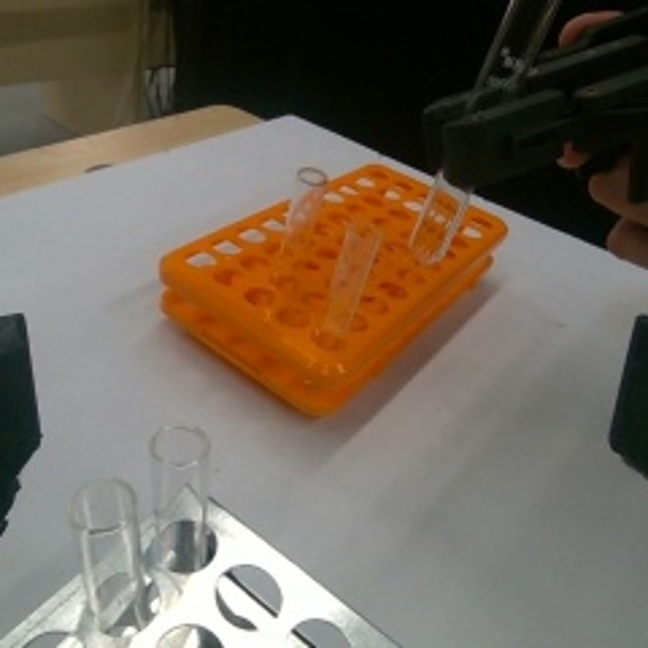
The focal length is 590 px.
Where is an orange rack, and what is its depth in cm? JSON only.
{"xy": [255, 328], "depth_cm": 29.5}
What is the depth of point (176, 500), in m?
0.150
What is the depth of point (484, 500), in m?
0.287
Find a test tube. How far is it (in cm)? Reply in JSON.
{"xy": [179, 441], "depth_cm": 15.2}
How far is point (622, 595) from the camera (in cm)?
25.7
